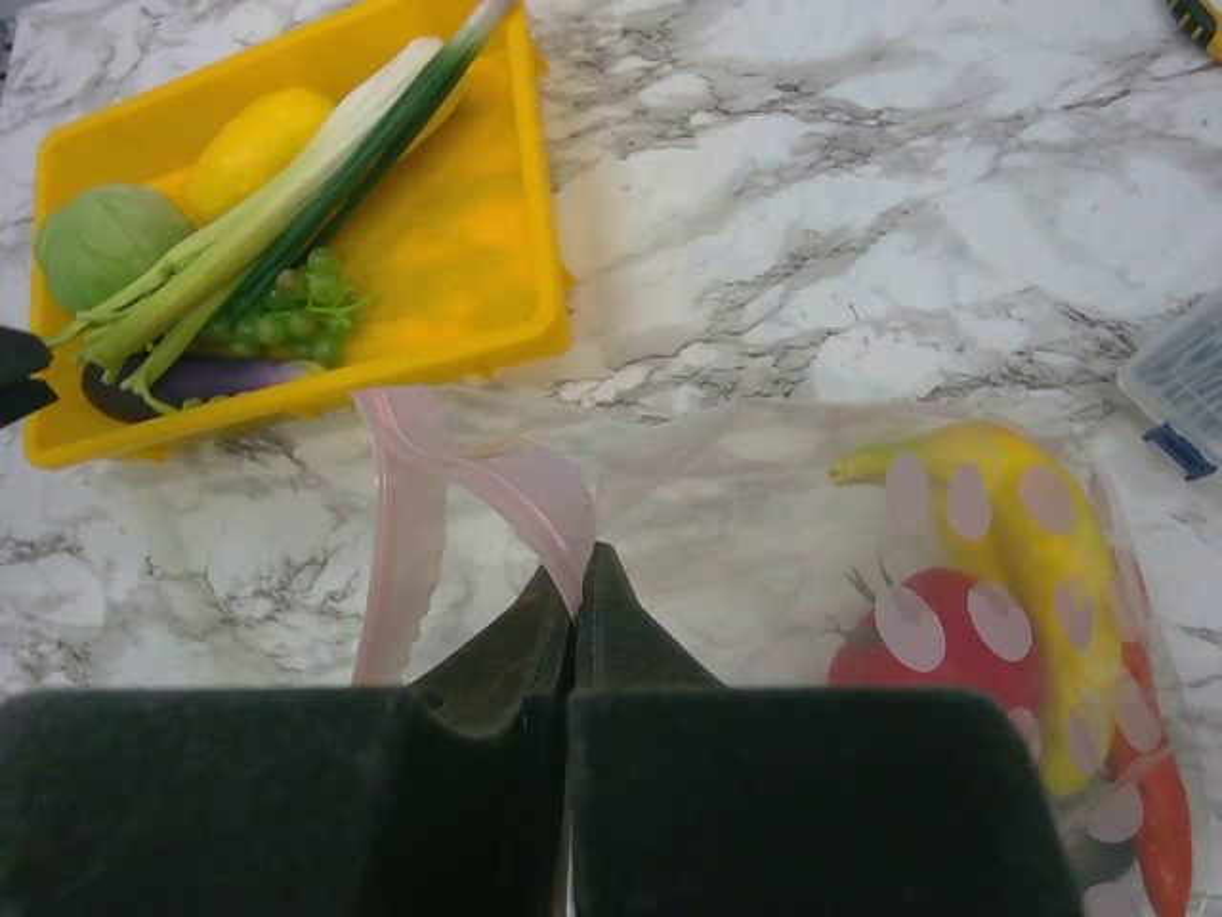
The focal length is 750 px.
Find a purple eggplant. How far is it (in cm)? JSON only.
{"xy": [197, 377], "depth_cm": 46.5}
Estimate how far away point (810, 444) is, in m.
0.382
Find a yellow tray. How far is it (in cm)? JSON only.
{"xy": [451, 253], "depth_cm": 47.7}
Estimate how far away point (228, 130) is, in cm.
48.4
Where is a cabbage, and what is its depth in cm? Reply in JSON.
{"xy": [100, 243], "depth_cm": 45.8}
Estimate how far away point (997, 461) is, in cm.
30.1
